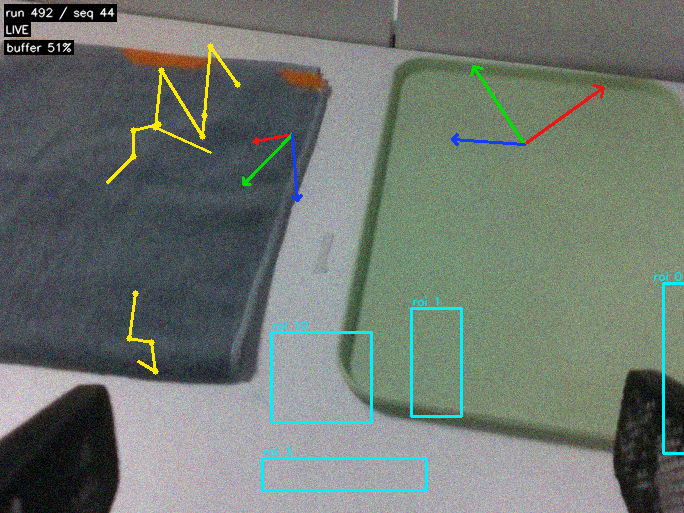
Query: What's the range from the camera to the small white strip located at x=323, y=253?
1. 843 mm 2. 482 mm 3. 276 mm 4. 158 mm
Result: 2. 482 mm
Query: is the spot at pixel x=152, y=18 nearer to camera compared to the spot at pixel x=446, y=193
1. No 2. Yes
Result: 1. No
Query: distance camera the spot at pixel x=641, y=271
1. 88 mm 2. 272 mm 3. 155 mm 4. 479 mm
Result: 4. 479 mm
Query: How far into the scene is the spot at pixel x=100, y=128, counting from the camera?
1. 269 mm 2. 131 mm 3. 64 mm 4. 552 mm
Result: 4. 552 mm
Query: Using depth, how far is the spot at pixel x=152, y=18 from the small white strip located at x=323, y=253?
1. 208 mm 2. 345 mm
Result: 2. 345 mm
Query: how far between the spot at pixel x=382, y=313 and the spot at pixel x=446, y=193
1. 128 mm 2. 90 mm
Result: 1. 128 mm
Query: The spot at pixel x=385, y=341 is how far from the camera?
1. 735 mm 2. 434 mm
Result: 2. 434 mm
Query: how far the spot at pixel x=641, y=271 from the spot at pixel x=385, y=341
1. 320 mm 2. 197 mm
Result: 2. 197 mm
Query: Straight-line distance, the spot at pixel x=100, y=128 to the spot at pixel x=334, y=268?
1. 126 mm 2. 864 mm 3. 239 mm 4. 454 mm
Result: 3. 239 mm
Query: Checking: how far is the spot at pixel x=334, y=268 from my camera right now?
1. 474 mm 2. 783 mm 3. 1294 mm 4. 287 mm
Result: 1. 474 mm
